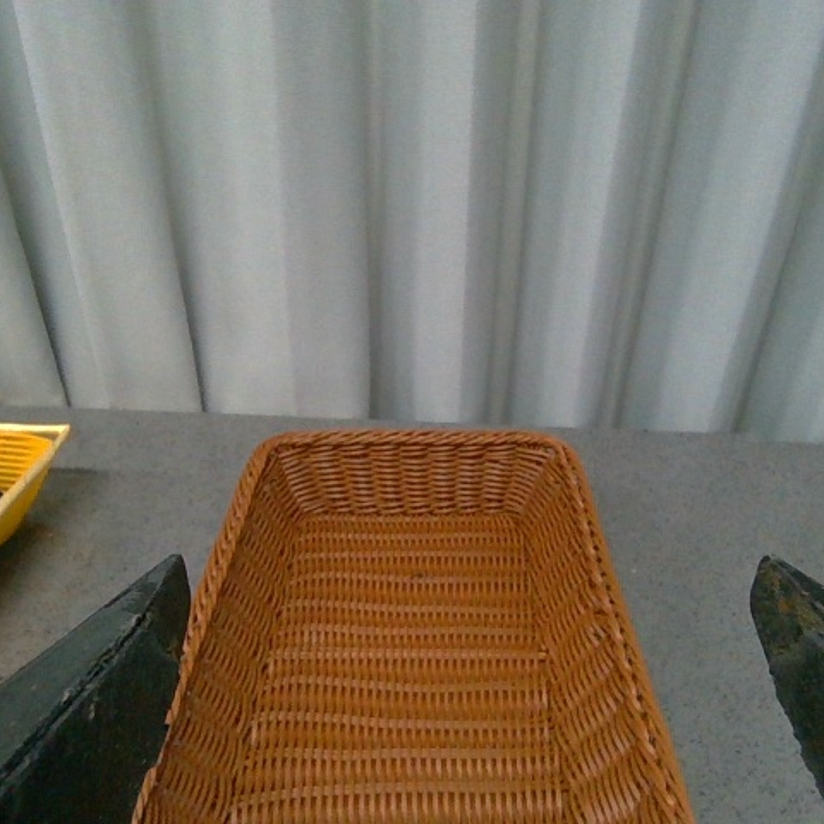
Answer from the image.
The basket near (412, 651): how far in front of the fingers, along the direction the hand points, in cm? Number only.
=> 21.7
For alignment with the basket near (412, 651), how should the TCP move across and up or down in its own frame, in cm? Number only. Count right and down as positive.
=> [-0.2, 26.5]
